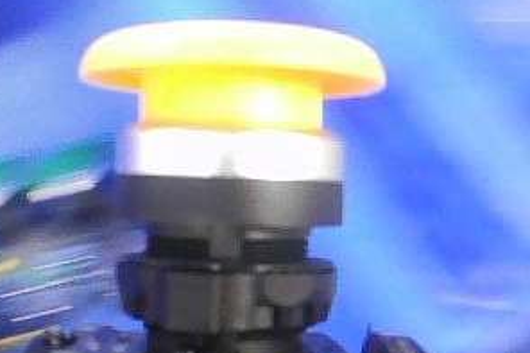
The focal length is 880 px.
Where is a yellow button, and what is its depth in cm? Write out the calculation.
Location: (222, 74)
Edges: (81, 70), (383, 78)
Size in the image = sqrt((383 - 81)^2 + (78 - 70)^2) = 302 px
Real size: about 3.8 cm
Distance from the camera = focal length * real size / size in the image = 880 * 3.8 / 302 = 11.1 cm
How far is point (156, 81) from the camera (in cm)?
10.7
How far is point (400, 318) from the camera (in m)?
0.269
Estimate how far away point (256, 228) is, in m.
0.107
